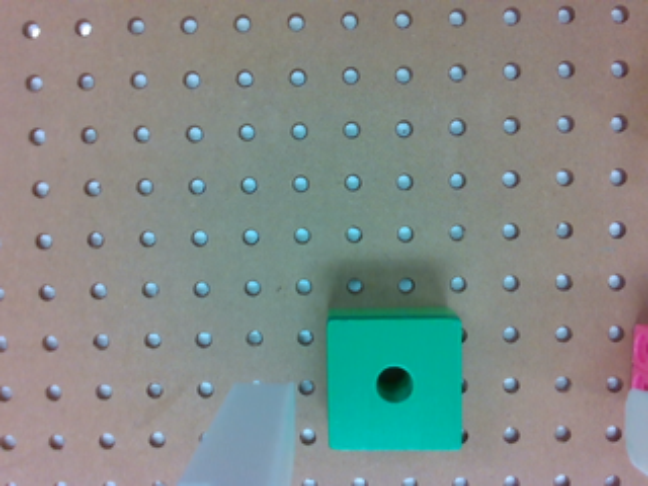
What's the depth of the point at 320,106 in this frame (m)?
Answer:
Depth: 0.30 meters.
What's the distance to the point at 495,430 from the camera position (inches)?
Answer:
Its depth is about 12 inches.
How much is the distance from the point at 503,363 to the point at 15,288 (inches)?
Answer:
Around 10 inches, point to point.
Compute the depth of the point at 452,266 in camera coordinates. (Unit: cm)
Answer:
Roughly 30 centimeters.
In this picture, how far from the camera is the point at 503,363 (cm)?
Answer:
Depth: 31 centimeters.
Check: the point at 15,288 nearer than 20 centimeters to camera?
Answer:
no
